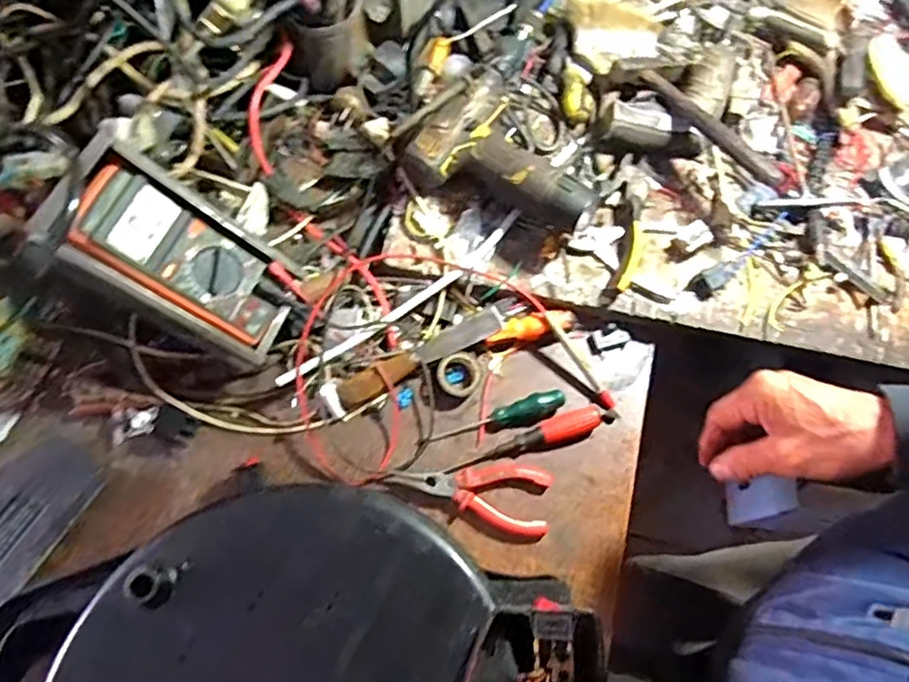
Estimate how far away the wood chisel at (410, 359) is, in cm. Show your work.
Edges: (324, 406), (516, 301)
Physical span across the line of sight ≈ 20.7 cm
Apparent span = √((516 − 324)² + (406 − 301)²) = 219 px
Focal length ≈ 630 px
Depth = focal length × physical span ÷ apparent span = 630 × 20.7 ÷ 219 = 59.5 cm
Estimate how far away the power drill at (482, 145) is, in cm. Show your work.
Edges: (460, 92), (573, 231)
Physical span across the line of sight ≈ 17.5 cm
Apparent span = √((573 − 460)² + (231 − 92)²) = 179 px
Depth = focal length × physical span ÷ apparent span = 630 × 17.5 ÷ 179 = 61.6 cm
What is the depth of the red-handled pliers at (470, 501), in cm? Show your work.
Edges: (384, 476), (549, 526)
Physical span across the line of sight ≈ 15.6 cm
Apparent span = √((549 − 384)² + (526 − 476)²) = 172 px
Depth = focal length × physical span ÷ apparent span = 630 × 15.6 ÷ 172 = 57.1 cm
